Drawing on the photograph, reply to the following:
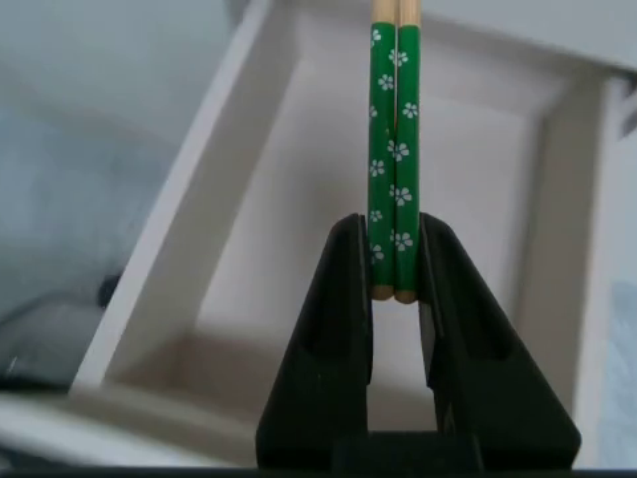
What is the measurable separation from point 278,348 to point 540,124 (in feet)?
1.357

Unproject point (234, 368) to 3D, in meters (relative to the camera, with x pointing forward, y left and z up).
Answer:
(0.453, 0.085, -0.133)

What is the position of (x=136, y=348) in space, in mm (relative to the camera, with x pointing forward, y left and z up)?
(349, 140, -85)

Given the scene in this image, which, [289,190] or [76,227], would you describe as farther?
[76,227]

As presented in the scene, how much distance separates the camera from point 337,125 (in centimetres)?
51.2

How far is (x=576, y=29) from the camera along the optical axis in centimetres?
33.5

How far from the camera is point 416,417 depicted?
420mm

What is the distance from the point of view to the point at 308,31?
47.3cm

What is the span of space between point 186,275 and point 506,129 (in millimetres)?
404

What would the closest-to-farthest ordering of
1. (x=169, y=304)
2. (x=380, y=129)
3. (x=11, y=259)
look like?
1. (x=380, y=129)
2. (x=169, y=304)
3. (x=11, y=259)

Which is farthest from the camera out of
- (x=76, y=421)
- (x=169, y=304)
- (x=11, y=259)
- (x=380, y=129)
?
(x=11, y=259)

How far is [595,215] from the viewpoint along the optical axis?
334 mm

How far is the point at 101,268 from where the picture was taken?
2.923 ft

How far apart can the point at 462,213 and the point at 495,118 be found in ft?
0.459

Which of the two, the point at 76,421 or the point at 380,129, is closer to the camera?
the point at 380,129

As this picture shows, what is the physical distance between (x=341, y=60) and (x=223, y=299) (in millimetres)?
297

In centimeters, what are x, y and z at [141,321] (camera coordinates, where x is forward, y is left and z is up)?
(34.0, 13.3, -6.3)

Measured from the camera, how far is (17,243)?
92.1 cm

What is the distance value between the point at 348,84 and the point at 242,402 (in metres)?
0.373

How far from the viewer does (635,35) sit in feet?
1.059

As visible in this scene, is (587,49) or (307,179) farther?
(307,179)

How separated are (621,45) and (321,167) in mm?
305

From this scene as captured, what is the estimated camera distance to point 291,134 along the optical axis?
0.506m
